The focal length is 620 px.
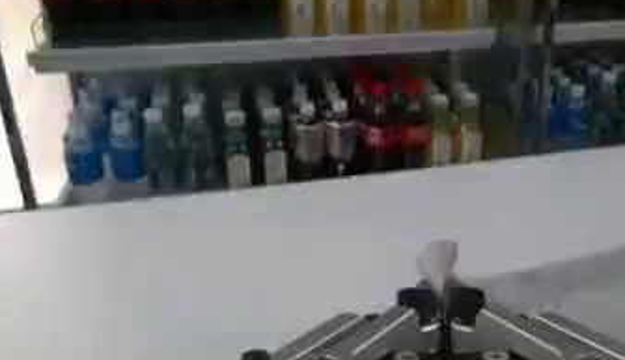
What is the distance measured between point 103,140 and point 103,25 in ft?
0.74

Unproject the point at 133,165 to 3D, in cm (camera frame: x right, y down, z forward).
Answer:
(-34.0, -3.1, 125.2)

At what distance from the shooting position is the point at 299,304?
14.40 inches

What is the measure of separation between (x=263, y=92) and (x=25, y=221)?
3.042 feet

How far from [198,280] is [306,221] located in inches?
3.62

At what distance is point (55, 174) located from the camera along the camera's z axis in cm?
166.4

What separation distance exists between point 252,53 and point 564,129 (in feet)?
2.36

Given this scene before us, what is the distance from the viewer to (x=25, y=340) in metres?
0.36

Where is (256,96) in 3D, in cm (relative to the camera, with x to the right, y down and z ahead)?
(-11.6, -18.3, 135.5)

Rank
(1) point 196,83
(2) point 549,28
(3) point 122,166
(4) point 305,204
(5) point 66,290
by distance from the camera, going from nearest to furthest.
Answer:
(5) point 66,290
(4) point 305,204
(2) point 549,28
(3) point 122,166
(1) point 196,83

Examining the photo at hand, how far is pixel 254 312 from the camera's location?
364 mm

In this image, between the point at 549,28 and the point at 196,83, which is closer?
the point at 549,28

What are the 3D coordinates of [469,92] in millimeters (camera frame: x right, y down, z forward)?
(349, -195, 1331)

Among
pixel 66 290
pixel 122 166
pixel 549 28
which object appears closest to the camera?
pixel 66 290

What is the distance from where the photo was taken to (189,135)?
49.21 inches

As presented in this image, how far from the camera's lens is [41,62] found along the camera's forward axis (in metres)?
1.16

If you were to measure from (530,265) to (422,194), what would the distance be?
4.55 inches

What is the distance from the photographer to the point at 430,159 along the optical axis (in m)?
1.34

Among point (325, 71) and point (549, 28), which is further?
point (325, 71)

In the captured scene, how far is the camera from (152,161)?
126.9cm

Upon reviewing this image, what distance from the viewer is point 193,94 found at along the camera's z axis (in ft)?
4.32

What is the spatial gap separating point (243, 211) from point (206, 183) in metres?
0.85
